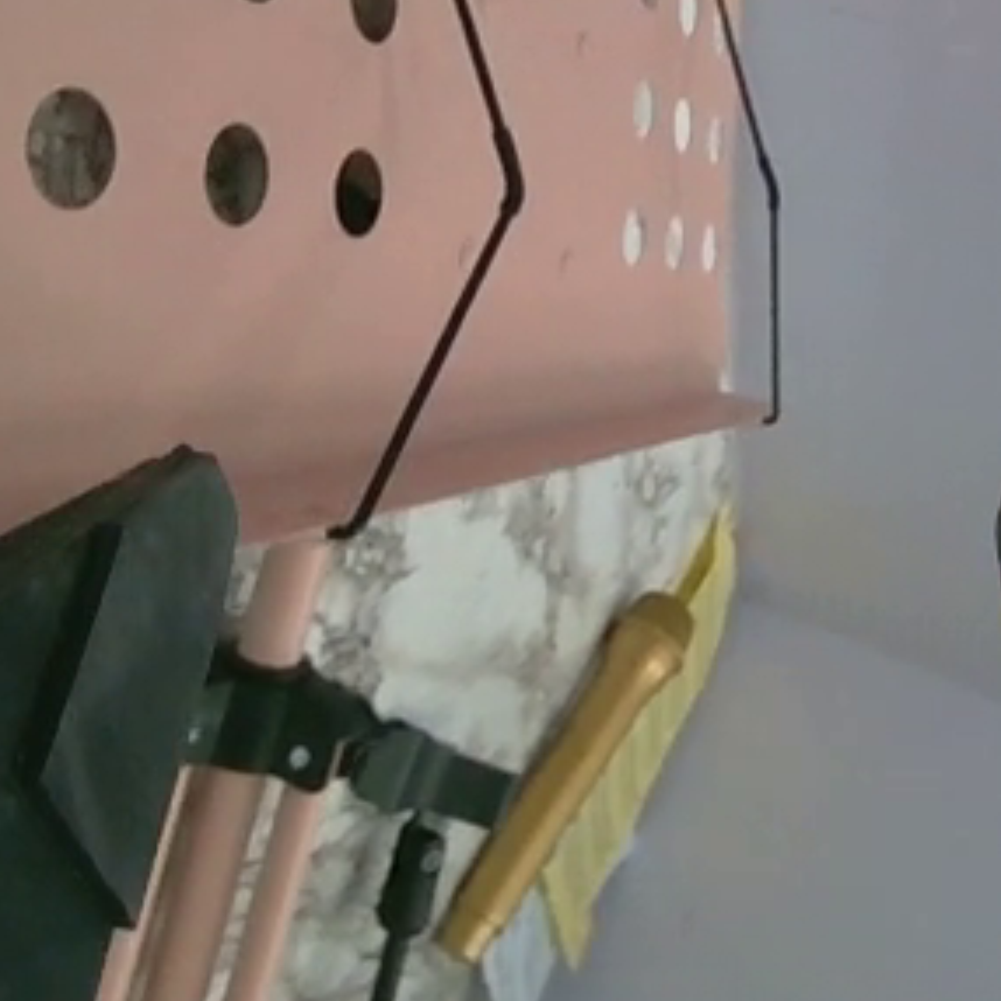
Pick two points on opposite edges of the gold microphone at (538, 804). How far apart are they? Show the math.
Real span ≈ 23.2 cm
Edge pixels: (441, 947), (678, 601)
Apparent span = sqrt((678 - 441)^2 + (947 - 601)^2) = 419 px
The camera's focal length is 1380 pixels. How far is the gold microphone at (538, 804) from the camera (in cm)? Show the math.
Distance from the camera = focal length * real span / apparent span = 1380 * 23.2 / 419 = 76.4 cm
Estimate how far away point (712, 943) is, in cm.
103.2
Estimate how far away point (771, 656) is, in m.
1.166
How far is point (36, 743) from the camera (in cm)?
10.3
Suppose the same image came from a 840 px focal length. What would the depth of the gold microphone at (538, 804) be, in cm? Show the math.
Distance from the camera = focal length * real span / apparent span = 840 * 23.2 / 419 = 46.5 cm
